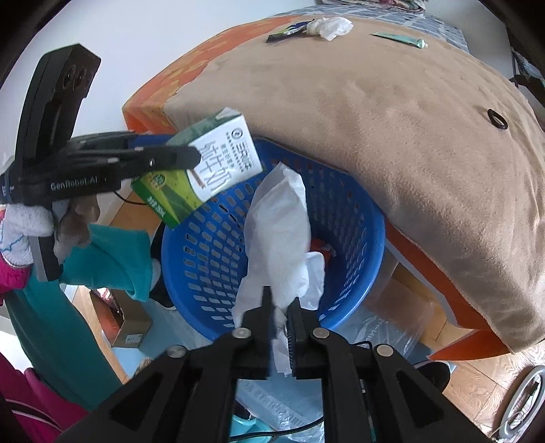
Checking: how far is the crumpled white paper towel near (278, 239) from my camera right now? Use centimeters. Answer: Somewhere near 12.2 cm.
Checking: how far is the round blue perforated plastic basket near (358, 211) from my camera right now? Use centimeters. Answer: Somewhere near 23.3 cm.
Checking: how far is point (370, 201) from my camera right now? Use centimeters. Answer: Somewhere near 18.4 cm.
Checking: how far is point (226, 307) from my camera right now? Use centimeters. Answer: Somewhere near 27.8 cm.
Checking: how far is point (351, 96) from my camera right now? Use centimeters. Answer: Somewhere near 16.7 cm.
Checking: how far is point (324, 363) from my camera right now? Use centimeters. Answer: Somewhere near 6.5 cm.
